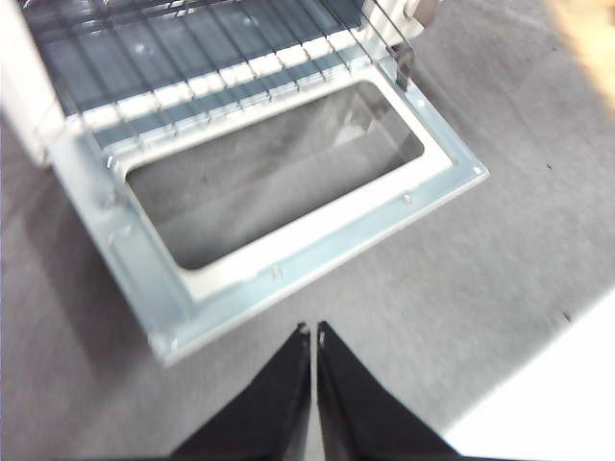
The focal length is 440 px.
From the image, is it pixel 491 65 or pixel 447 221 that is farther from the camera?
pixel 491 65

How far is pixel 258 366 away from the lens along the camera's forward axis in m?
0.300

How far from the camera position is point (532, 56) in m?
0.522

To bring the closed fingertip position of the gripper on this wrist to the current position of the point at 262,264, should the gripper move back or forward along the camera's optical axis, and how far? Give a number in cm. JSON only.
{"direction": "forward", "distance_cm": 15.6}

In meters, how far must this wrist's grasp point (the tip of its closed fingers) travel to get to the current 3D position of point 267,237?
0.172

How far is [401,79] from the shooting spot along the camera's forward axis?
1.281ft

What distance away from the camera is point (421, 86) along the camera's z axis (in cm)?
45.6

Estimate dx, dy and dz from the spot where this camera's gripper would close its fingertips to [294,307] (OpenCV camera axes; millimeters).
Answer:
(-15, 30, 191)

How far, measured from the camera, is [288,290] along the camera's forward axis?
28.4 cm

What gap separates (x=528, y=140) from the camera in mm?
460

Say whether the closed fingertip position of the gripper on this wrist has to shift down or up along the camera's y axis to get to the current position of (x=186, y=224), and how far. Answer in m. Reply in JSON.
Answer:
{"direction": "up", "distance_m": 0.032}

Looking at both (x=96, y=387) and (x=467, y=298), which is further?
(x=467, y=298)

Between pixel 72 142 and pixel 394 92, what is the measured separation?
0.852 feet

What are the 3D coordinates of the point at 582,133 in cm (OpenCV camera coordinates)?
(29.8, -10.9, 48.7)

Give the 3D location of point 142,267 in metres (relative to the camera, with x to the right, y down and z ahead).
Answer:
(-0.105, 0.022, 0.268)

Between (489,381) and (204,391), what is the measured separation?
212 mm

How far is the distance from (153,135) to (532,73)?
43.3 centimetres

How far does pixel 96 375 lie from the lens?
0.898 feet

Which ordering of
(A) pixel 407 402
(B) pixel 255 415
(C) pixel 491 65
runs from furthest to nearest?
(C) pixel 491 65 > (A) pixel 407 402 > (B) pixel 255 415

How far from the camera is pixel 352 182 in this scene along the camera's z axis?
384mm

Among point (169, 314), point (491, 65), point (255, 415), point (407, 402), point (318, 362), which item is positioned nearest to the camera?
point (255, 415)

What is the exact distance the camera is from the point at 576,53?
0.547 m

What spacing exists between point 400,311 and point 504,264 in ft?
0.375

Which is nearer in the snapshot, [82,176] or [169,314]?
[169,314]

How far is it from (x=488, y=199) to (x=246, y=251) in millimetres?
247

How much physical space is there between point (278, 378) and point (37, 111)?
0.251 metres

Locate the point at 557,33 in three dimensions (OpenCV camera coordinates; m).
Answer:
(0.309, -0.252, 0.556)
